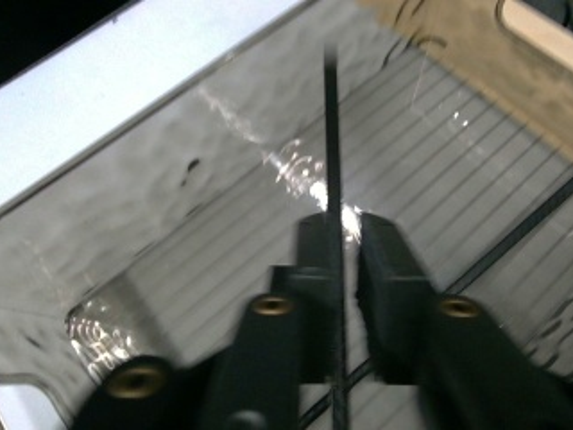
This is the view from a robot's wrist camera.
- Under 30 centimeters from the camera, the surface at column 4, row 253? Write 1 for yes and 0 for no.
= 1
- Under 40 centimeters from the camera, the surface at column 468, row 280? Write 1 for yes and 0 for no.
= 1
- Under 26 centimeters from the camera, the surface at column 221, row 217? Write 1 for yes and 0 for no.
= 1
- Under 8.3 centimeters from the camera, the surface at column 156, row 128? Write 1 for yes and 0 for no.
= 0
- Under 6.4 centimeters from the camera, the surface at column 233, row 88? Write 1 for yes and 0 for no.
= 0
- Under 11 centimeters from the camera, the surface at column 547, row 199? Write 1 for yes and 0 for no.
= 0
